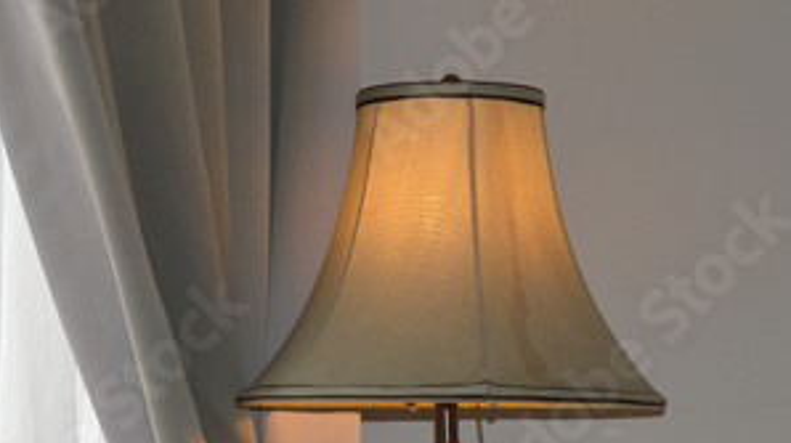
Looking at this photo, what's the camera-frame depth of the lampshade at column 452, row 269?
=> 205 centimeters from the camera.
